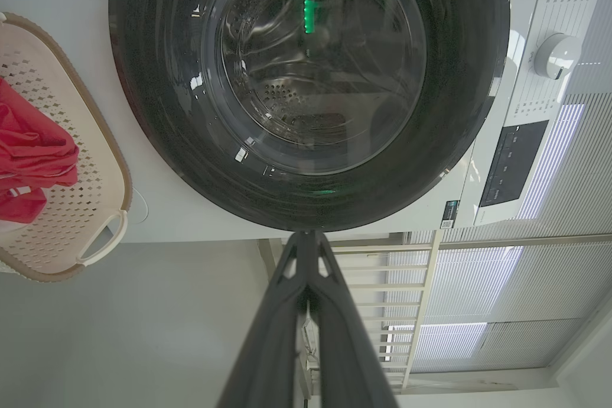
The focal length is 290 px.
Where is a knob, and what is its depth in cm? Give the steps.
Location: (559, 54)
Edges: (538, 49), (577, 62)
Apparent span = √((577 - 538)² + (62 - 49)²) = 41 px
Actual span ≈ 5.8 cm
Depth = focal length · actual span / apparent span = 290 · 5.8 / 41 = 41.0 cm
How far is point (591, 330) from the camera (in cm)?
240.9
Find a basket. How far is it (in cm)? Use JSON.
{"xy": [39, 252], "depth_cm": 39.6}
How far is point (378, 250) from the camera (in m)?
1.995
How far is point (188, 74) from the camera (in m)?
0.390
